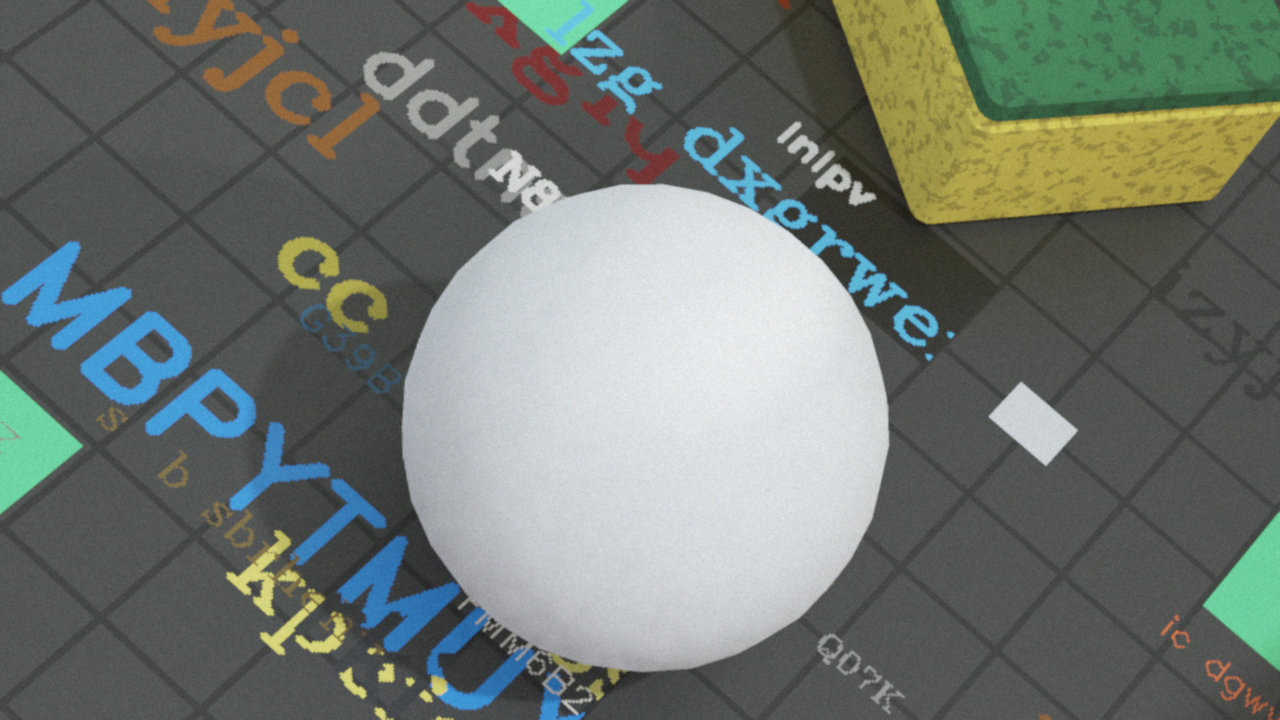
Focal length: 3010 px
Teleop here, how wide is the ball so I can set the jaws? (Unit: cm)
Looks like 6.5 centimetres.
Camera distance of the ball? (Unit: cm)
38.0 centimetres.
